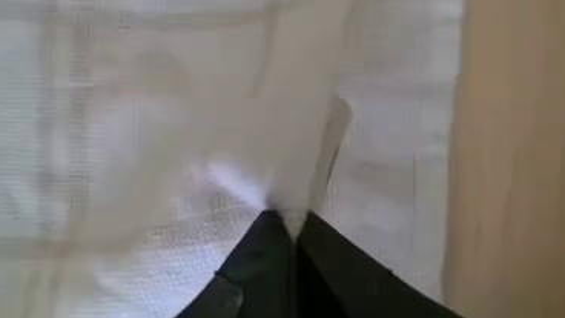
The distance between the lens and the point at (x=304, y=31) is 17.7 cm.
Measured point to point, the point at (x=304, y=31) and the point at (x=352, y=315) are 13.0 cm apart.
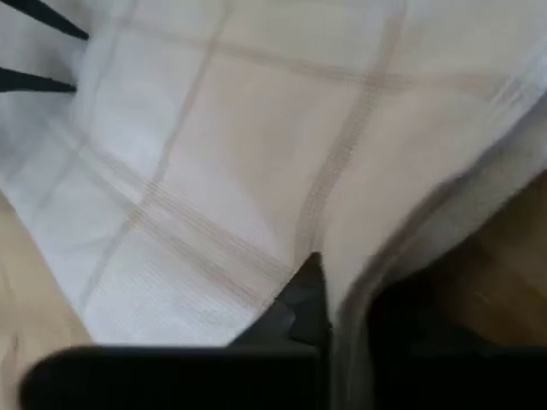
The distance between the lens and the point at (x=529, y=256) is 7.6 cm.
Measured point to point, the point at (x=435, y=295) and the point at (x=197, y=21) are 14.7 cm apart.
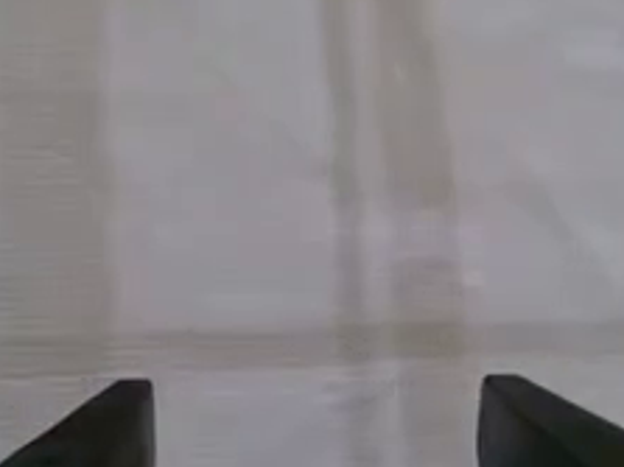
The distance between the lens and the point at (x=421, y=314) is 16.7 cm.
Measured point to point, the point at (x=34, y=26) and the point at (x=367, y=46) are 6.2 cm apart.
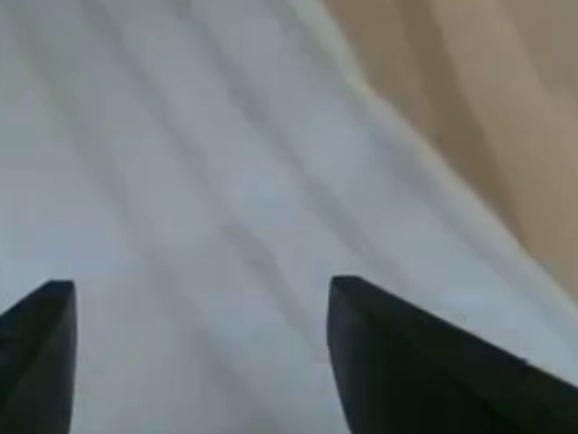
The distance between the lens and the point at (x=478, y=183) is 22.4 cm.
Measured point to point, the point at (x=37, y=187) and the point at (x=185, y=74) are 6.0 cm apart.
